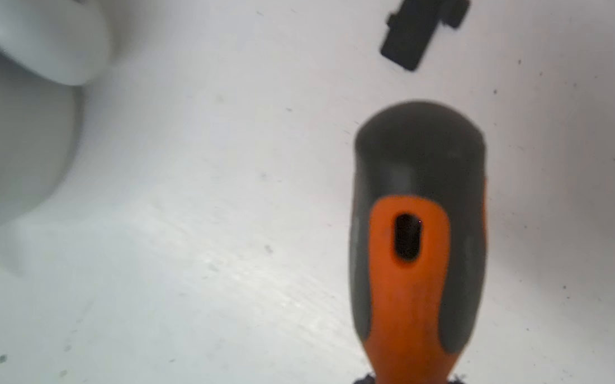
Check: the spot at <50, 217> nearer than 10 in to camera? Yes.
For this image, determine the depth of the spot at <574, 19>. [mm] Approx. 134 mm.
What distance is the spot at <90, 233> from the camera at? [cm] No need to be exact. Approx. 20 cm.
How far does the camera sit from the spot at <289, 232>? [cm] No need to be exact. Approx. 17 cm.
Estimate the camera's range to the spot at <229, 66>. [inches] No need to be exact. Approx. 7 in.
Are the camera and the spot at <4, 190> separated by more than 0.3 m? No.
